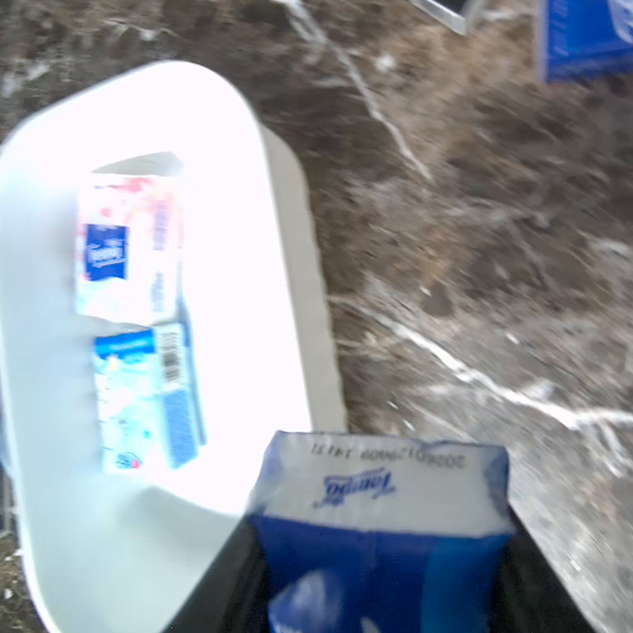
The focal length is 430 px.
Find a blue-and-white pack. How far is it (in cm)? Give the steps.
Location: (378, 517)
Endpoints: (256, 531), (509, 538)
Apparent size = √((509 - 256)² + (538 - 531)²) = 253 px
Physical size ≈ 3.9 cm
Distance from the camera = focal length × physical size / apparent size = 430 × 3.9 / 253 = 6.6 cm
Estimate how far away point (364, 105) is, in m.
0.227
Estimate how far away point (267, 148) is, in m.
0.181
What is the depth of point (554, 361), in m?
0.200
